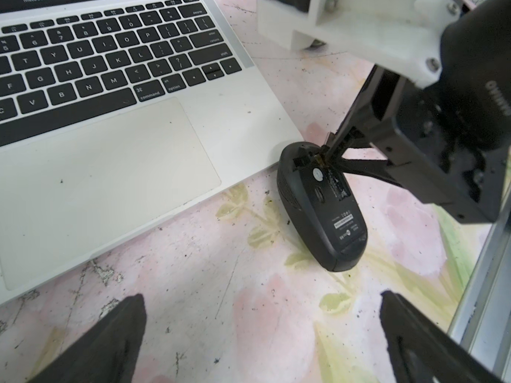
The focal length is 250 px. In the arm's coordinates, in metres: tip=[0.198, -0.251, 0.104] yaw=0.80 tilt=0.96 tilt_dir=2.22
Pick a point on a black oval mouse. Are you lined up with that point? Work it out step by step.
Black oval mouse: at (325, 213)
Spot straight below the gripper: (236, 307)
Error right in the picture ≈ 0.059 m
Error up in the picture ≈ 0.057 m
Picture right, in the arm's axes = (cos(yaw), sin(yaw)) = (cos(0.80), sin(0.80)) = (0.697, 0.717)
Picture up, in the arm's axes = (-sin(yaw), cos(yaw)) = (-0.717, 0.697)
Move = error right · picture right + error up · picture up = 0.059 · (0.697, 0.717) + 0.057 · (-0.717, 0.697) = (0.000, 0.082) m
Goal = tip + move = (0.198, -0.251) + (0.000, 0.082) = (0.198, -0.169) m
Distance to move = √(0.000² + 0.082²) = 0.082 m
Lined up (within 0.02 m)? 0.082 ≥ 0.02, so no
